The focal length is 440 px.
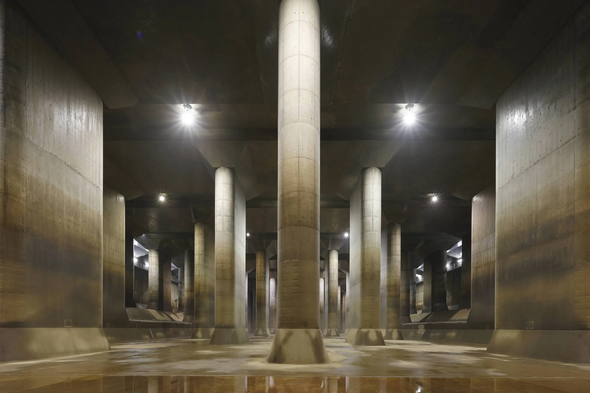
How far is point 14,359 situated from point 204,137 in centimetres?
1333

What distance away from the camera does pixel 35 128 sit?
12.7 m

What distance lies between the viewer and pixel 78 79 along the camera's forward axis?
15594 mm

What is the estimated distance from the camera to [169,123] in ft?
67.7

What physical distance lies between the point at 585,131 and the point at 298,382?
10061mm

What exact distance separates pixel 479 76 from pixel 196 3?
10.4 m

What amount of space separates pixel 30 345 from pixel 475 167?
2332cm

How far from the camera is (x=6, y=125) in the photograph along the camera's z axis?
11453mm

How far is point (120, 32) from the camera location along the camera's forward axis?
14.2 meters

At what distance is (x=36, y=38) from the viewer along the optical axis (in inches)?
514

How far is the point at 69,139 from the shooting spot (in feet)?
48.2

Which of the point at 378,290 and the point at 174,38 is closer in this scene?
the point at 174,38

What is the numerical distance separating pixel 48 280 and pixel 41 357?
223 centimetres

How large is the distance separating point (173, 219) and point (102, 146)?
20.4m

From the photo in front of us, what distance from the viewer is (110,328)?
88.4 ft

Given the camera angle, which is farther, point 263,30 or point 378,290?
point 378,290

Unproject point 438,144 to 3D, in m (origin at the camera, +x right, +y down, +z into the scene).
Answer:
(7.63, -2.77, 23.39)

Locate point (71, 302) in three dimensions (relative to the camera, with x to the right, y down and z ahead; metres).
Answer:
(-7.22, 3.43, 14.13)

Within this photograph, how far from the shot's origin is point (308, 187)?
1125 cm

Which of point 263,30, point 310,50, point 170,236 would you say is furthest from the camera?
point 170,236

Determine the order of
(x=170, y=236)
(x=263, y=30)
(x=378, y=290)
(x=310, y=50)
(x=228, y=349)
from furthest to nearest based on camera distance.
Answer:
(x=170, y=236) → (x=378, y=290) → (x=228, y=349) → (x=263, y=30) → (x=310, y=50)

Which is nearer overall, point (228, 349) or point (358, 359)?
point (358, 359)

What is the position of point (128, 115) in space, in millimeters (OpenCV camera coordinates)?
(-7545, -3665, 19906)
